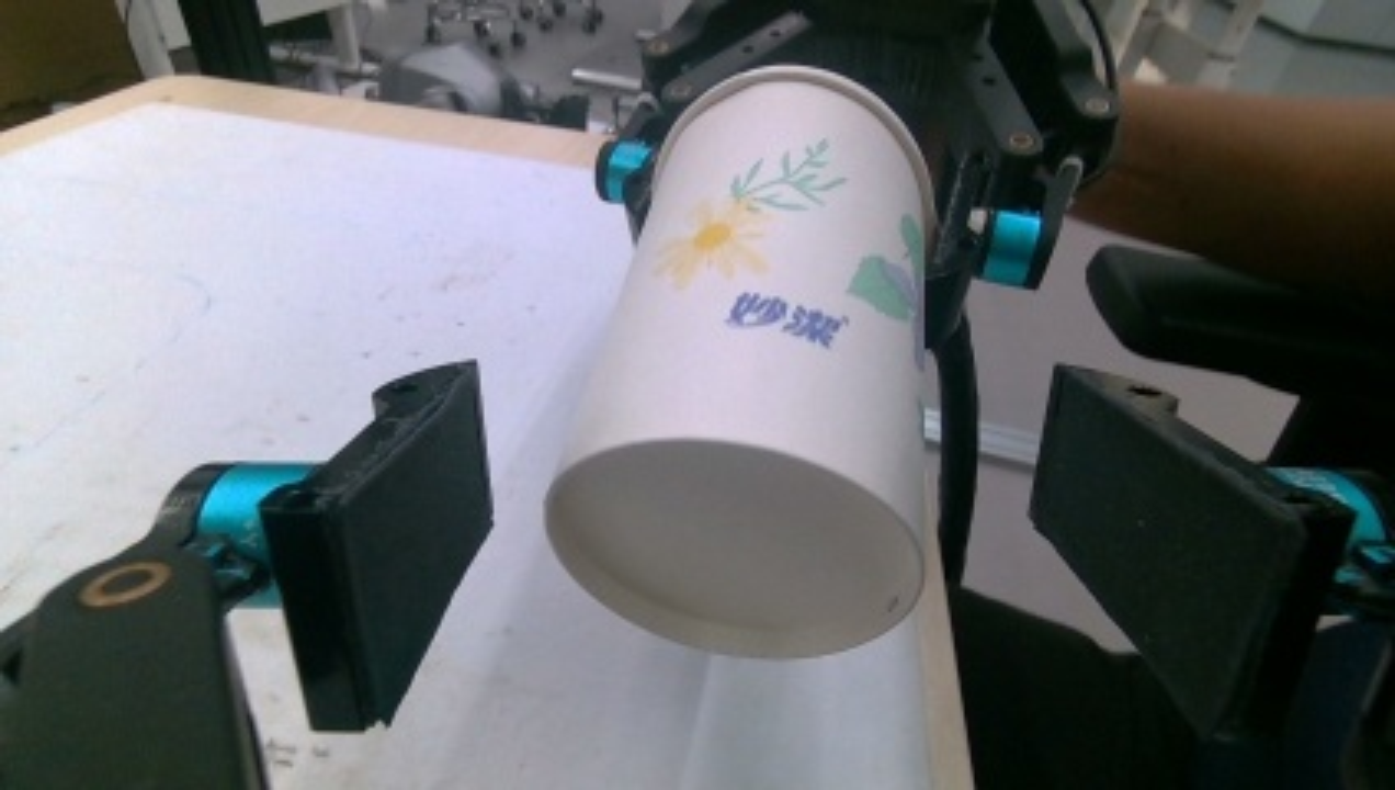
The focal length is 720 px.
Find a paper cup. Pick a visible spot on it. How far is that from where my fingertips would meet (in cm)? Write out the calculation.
Where the fingertips would meet: at (758, 441), depth ≈ 11.4 cm
Paper cup: at (738, 492), depth ≈ 9.9 cm
Ahead = object depth - fingertip depth = 9.9 - 11.4 = -1.5 cm
Right of the fingertips ≈ -0.4 cm
Down from the fingertips ≈ 0.6 cm
Distance = √(ahead² + right² + down²) = √((-1.5)² + (-0.4)² + 0.6²) = 1.7 cm
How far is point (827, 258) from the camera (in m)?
0.116
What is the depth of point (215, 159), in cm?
42.7
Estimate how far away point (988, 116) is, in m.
0.163
